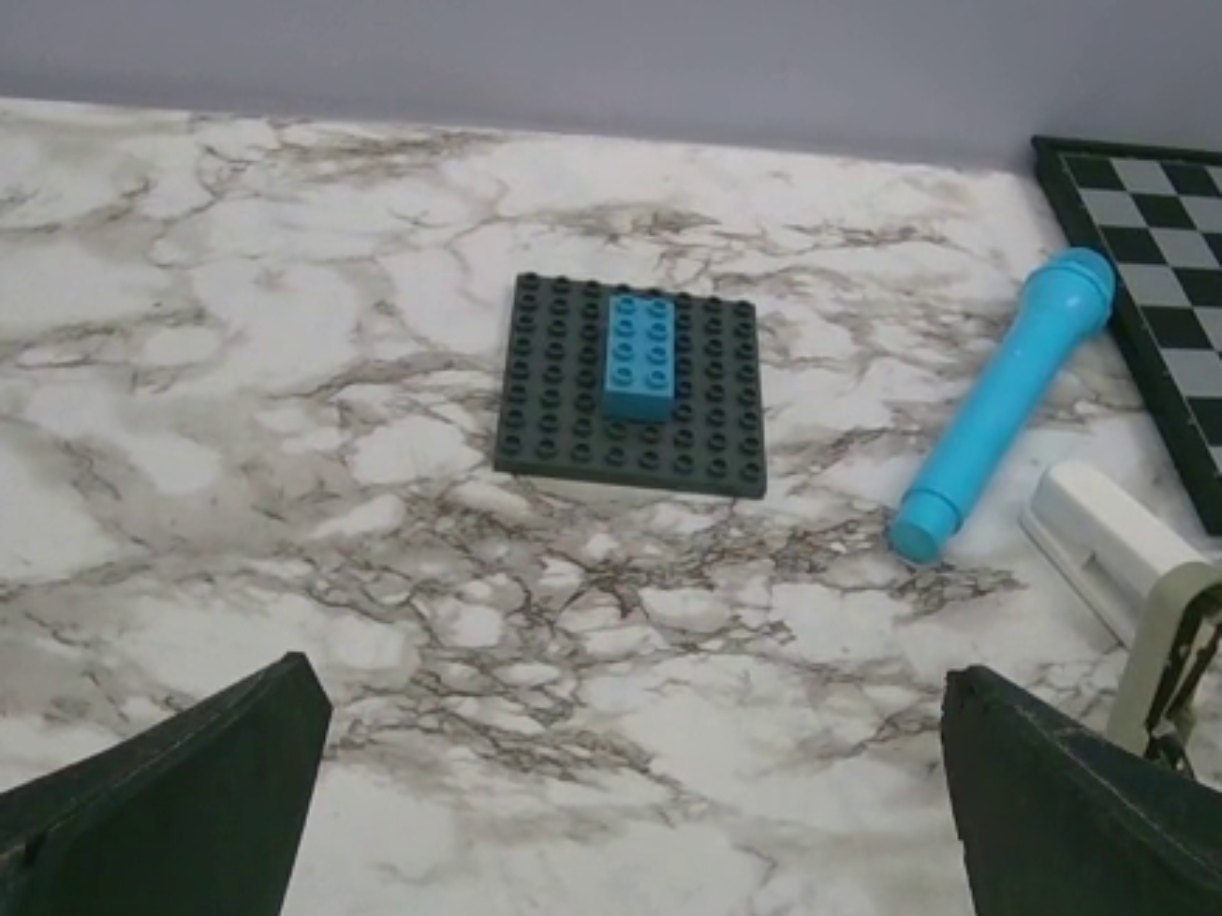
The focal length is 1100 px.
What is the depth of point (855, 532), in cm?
52.3
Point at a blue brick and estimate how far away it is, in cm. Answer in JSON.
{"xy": [644, 321], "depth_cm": 53.8}
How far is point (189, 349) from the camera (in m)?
0.52
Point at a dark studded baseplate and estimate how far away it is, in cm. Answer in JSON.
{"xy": [557, 434], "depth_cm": 51.6}
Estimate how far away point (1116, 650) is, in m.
0.51
